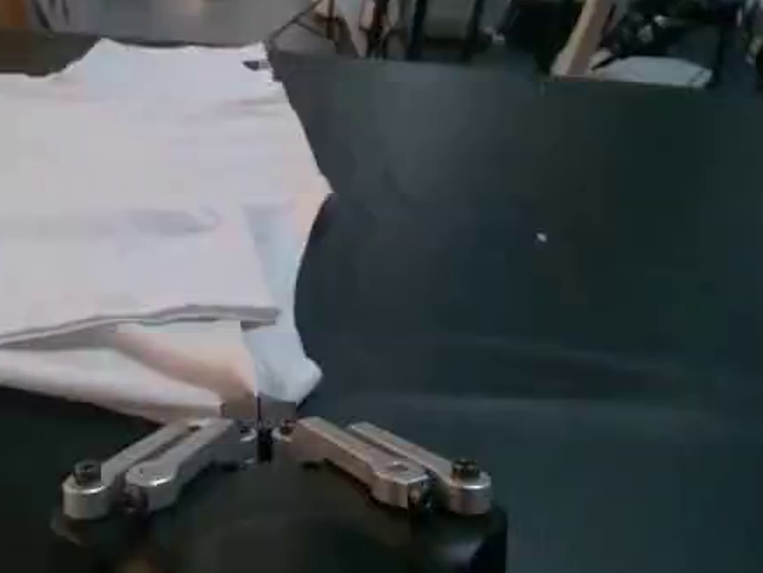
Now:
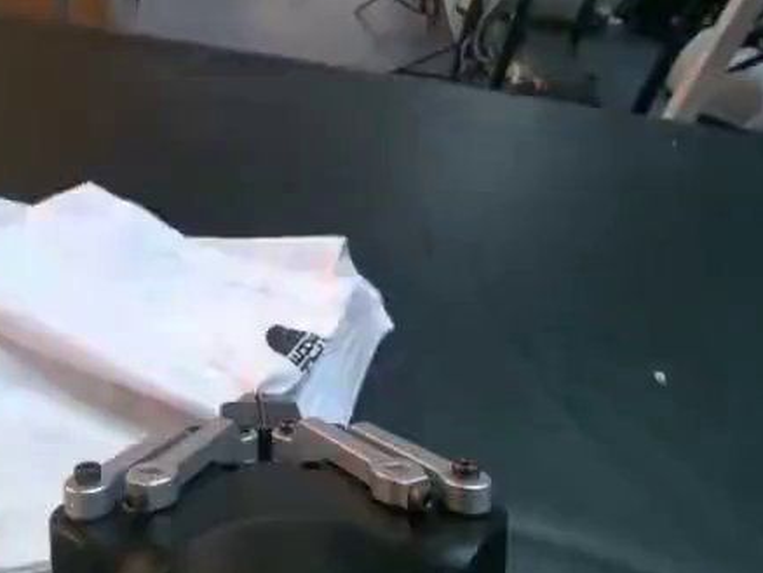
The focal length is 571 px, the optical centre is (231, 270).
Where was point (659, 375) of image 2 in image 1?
[541, 236]
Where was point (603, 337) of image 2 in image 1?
[498, 219]
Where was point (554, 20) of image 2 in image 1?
[446, 37]
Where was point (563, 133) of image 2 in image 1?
[454, 87]
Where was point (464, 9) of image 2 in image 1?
[366, 28]
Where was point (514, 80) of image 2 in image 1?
hidden
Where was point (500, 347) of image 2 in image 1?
[418, 231]
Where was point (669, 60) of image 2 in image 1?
[546, 67]
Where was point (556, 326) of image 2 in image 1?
[461, 215]
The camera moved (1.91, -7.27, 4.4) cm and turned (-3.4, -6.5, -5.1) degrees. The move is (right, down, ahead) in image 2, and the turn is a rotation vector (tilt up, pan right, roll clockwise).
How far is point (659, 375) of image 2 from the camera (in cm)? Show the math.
In image 1: (541, 236)
Lens distortion: small
Corrected for the turn = (541, 236) rotated by (3.4, 6.5, 5.1) degrees = (636, 231)
Disparity in y = 231 - 375 = -144 px
Pixels from centre = 231 - 270 = -39 px
Depth = (focal length * move down - pixels from centre * move ahead) / disparity = (571 * (-7.27) - (-39) * 4.4) / (-144) = (-4151.17 - (-171.6)) / (-144) = -3979.57 / (-144) = 27.6 cm
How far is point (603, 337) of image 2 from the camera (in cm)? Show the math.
In image 1: (498, 219)
Lens distortion: small
Corrected for the turn = (498, 219) rotated by (3.4, 6.5, 5.1) degrees = (589, 209)
Disparity in y = 209 - 337 = -128 px
Pixels from centre = 209 - 270 = -61 px
Depth = (focal length * move down - pixels from centre * move ahead) / disparity = (571 * (-7.27) - (-61) * 4.4) / (-128) = (-4151.17 - (-268.4)) / (-128) = -3882.77 / (-128) = 30.3 cm
